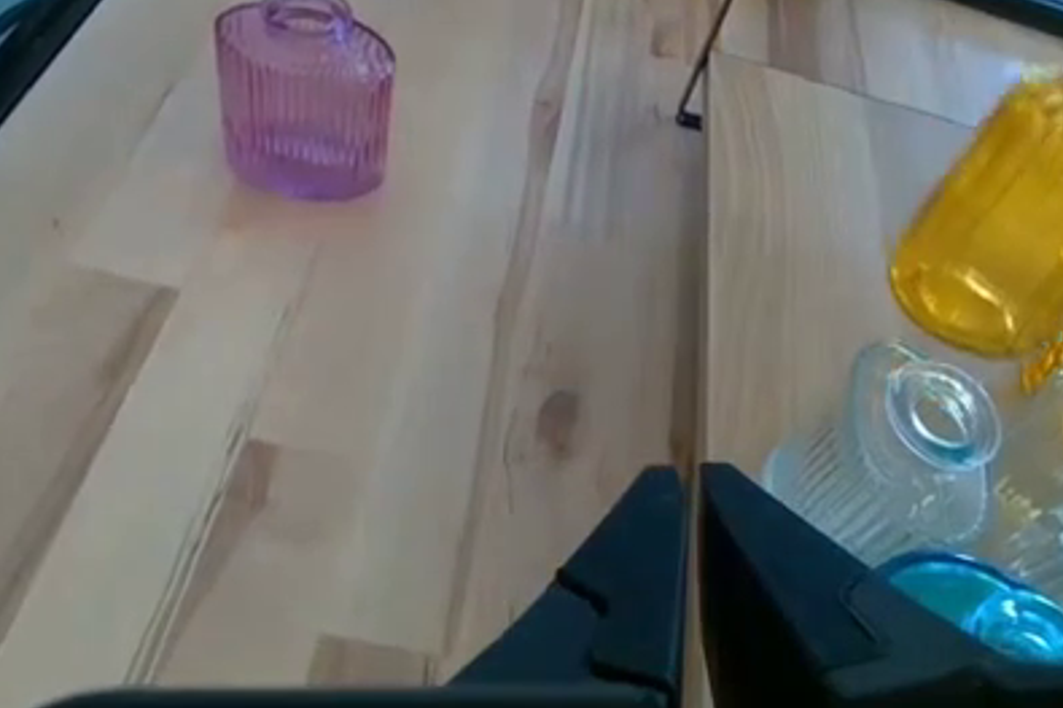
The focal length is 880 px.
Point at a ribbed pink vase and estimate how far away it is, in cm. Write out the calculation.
Location: (305, 60)
Endpoints: (222, 92), (391, 92)
Size in pixels = 391 - 222 = 169 px
Actual size ≈ 6.7 cm
Depth = focal length · actual size / size in pixels = 880 · 6.7 / 169 = 34.9 cm
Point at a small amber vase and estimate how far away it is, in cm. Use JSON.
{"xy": [1015, 230], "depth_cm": 29.6}
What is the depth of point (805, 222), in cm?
39.6
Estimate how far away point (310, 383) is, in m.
0.33
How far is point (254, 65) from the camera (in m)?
0.34
